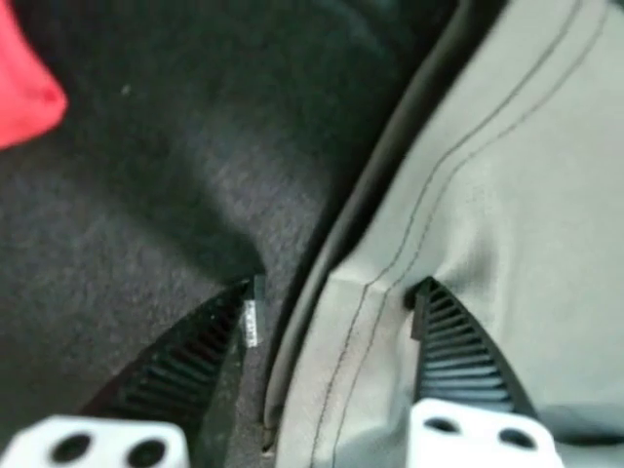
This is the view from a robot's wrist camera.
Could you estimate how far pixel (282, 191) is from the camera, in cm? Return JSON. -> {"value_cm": 12.6}
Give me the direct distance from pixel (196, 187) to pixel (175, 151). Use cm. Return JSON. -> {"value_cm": 1.1}
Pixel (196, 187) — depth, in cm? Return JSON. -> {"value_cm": 12.8}
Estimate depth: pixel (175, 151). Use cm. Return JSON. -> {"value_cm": 12.5}
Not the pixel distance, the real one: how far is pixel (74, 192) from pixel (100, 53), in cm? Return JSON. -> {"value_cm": 4.0}
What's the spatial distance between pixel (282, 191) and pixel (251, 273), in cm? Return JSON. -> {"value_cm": 2.7}
